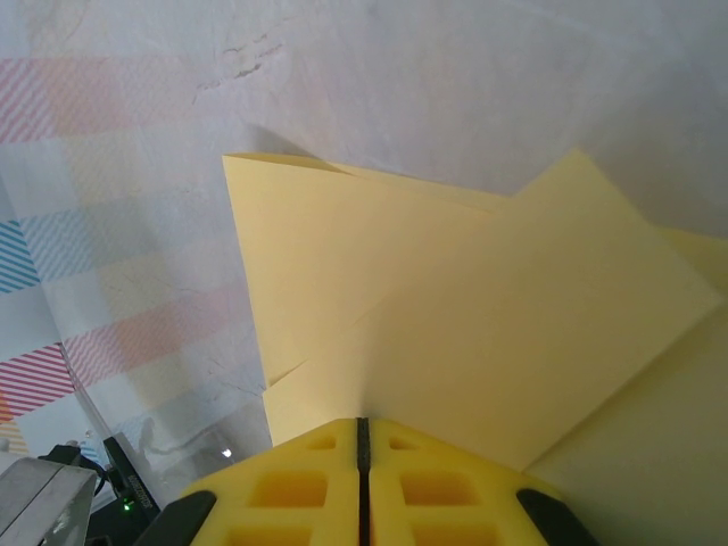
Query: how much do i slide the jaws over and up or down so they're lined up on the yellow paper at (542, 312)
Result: 0.022 meters to the right, 0.043 meters up.
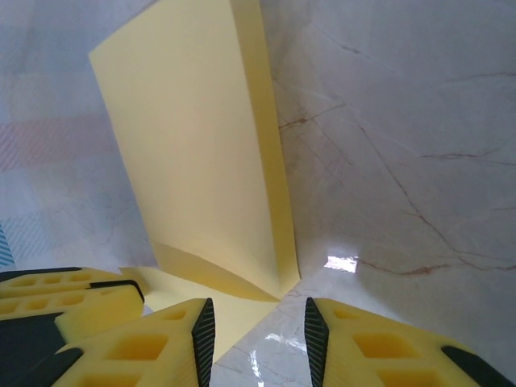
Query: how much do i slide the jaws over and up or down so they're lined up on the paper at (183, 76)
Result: 0.028 meters to the left, 0.060 meters up.
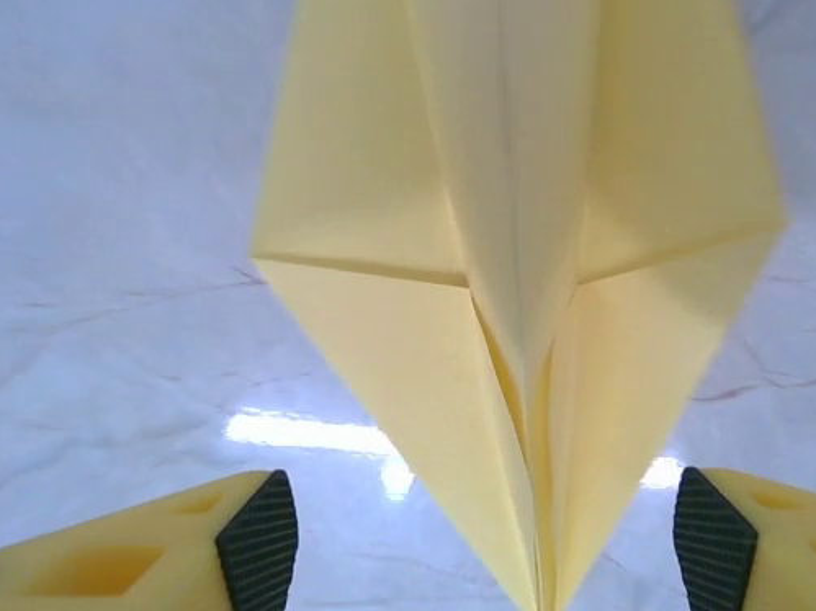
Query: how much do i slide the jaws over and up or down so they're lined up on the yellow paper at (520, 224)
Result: 0.010 meters to the right, 0.010 meters up.
